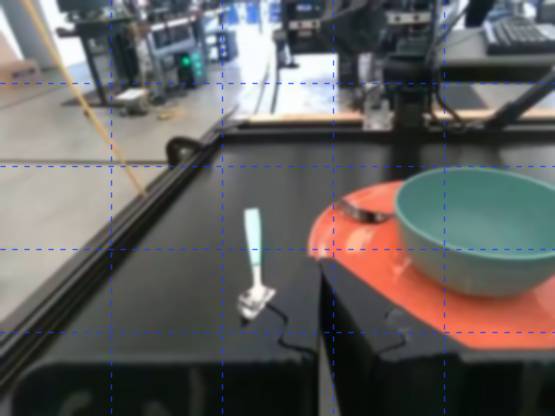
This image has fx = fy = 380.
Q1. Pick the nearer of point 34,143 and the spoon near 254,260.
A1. the spoon near 254,260

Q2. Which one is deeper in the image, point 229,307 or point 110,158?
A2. point 110,158

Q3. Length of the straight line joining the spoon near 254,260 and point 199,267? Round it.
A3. about 6 cm

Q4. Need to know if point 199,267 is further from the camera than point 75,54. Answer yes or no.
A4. no

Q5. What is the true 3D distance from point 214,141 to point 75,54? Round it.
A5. about 475 cm

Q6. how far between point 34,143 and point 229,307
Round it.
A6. about 370 cm

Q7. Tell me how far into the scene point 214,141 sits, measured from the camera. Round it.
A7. about 71 cm

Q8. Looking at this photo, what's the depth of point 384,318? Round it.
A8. about 7 cm

